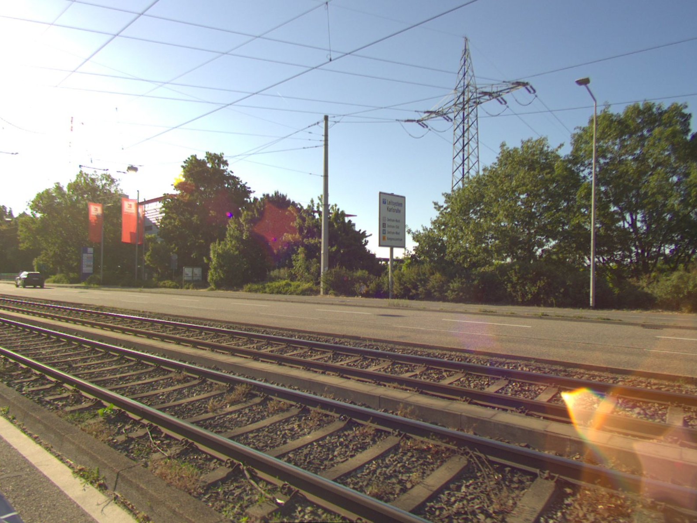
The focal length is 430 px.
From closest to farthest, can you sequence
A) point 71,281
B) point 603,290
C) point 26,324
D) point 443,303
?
point 26,324 → point 603,290 → point 443,303 → point 71,281

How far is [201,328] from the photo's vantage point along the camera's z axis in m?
11.5

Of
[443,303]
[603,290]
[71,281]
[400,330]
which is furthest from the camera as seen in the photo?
[71,281]

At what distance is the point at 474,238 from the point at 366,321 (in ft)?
46.8

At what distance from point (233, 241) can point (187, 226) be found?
9955mm

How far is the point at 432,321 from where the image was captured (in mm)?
14187

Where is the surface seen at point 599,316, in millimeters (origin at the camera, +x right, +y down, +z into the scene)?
(8680, 1861, 15771)

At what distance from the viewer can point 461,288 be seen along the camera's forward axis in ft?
71.4

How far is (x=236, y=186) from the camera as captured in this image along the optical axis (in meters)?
47.6

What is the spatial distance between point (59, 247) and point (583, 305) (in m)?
65.8

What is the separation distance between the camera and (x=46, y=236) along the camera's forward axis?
2012 inches

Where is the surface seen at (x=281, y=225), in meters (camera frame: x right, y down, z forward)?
(-6.06, -3.14, 38.52)

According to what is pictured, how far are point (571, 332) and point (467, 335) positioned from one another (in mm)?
3259

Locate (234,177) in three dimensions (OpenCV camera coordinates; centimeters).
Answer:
(-1285, -917, 4807)

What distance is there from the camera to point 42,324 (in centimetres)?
1235

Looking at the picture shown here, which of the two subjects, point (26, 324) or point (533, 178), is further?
point (533, 178)

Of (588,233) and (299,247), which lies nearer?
(588,233)

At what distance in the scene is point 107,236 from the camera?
56.8 meters

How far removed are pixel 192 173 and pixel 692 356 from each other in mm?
43932

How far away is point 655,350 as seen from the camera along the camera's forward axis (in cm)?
895

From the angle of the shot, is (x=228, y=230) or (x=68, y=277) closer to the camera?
(x=228, y=230)

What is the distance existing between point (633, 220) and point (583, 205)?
4.01 m

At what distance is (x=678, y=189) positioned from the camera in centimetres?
2252
